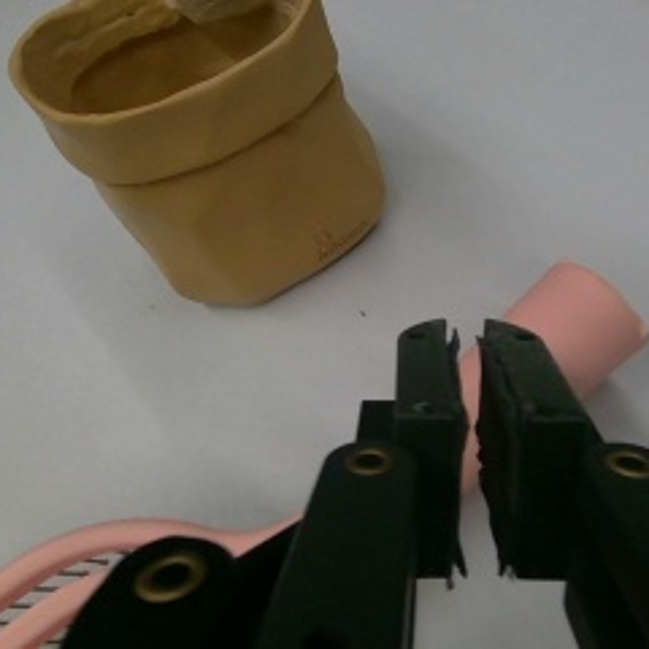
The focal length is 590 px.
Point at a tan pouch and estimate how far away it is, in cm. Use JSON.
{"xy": [196, 114], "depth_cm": 13.1}
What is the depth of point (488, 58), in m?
0.243
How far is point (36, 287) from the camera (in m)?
0.205
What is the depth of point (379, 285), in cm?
19.0
